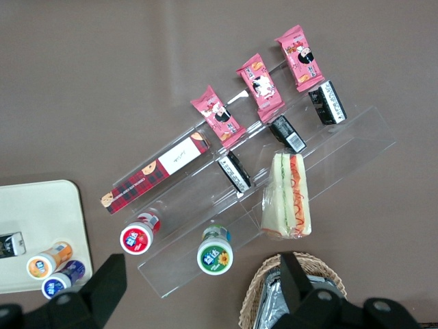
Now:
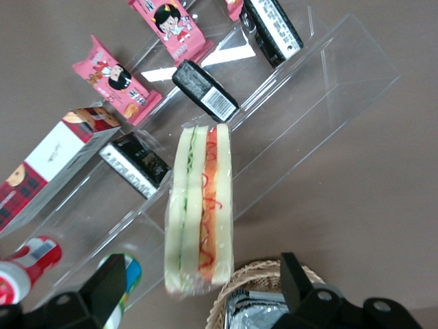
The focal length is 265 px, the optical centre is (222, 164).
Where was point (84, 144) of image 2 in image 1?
[200, 153]
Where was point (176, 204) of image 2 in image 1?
[280, 193]
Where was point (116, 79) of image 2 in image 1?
[220, 115]
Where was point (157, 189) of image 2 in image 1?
[249, 187]
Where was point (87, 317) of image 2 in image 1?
on the gripper
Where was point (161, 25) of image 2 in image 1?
[256, 88]
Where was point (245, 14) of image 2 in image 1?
[315, 95]
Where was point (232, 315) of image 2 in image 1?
[271, 285]
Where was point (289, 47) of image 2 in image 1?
[339, 117]
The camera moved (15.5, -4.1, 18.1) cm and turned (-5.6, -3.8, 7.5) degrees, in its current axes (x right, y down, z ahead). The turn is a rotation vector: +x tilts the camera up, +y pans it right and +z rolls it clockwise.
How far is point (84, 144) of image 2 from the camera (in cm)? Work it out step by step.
In image 1: (200, 153)
Lens distortion: small
With the camera's turn undone = (200, 153) rotated by (5.6, 3.8, -7.5) degrees = (215, 129)
Parallax in x = 215 - 84 = 131 px
Pixels from centre = 215 - 222 = -7 px
Depth = (focal length * move right - pixels from centre * move ahead) / parallax = (265 * 15.5 - (-7) * 18.1) / 131 = (4107.5 - (-126.7)) / 131 = 4234.2 / 131 = 32.3 cm
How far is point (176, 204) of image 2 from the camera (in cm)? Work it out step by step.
In image 1: (280, 193)
Lens distortion: small
With the camera's turn undone = (280, 193) rotated by (5.6, 3.8, -7.5) degrees = (300, 158)
Parallax in x = 300 - 176 = 124 px
Pixels from centre = 300 - 222 = 78 px
Depth = (focal length * move right - pixels from centre * move ahead) / parallax = (265 * 15.5 - 78 * 18.1) / 124 = (4107.5 - 1411.8) / 124 = 2695.7 / 124 = 21.7 cm
